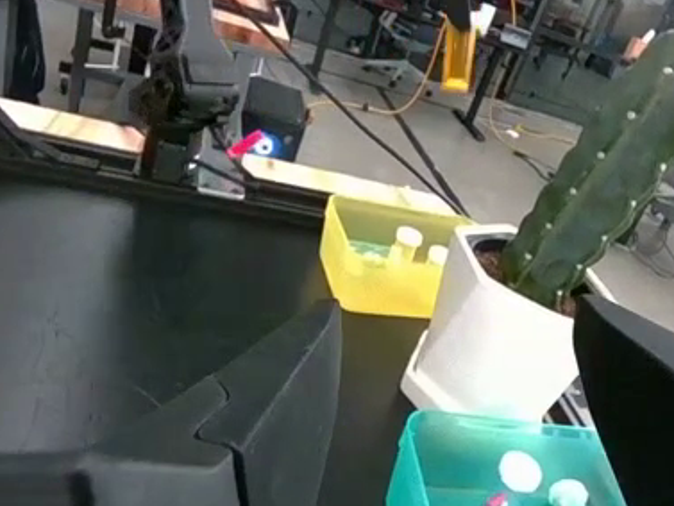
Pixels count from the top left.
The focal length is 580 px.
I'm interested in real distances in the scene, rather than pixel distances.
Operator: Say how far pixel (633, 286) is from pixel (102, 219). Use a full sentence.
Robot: Measured point to point, pixel (633, 286) and pixel (102, 219) are 109.7 in apart.
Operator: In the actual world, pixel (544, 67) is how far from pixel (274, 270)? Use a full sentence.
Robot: distance from pixel (544, 67) to pixel (274, 270) is roughly 187.1 in
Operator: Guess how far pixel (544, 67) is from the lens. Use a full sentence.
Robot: Along the camera's viewing axis, pixel (544, 67) is 184.1 in out.
